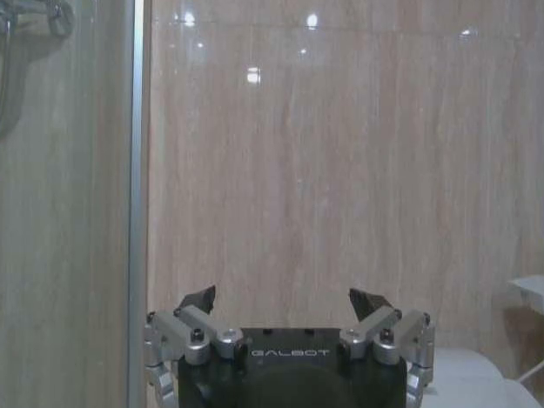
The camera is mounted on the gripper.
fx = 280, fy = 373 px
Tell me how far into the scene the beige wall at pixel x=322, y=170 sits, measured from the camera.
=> 740 mm
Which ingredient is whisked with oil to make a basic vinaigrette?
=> Vinegar
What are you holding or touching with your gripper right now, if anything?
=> Nothing, it's empty
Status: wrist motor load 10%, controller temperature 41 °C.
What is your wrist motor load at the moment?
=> My wrist motor load is 10%.
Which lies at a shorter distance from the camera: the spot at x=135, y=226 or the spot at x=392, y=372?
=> the spot at x=392, y=372
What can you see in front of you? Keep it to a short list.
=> Gripper, tiled wall, glass panel, shower fitting, white fixtures
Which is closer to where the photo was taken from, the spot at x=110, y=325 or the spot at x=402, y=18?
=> the spot at x=110, y=325
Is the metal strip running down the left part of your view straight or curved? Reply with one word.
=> Straight
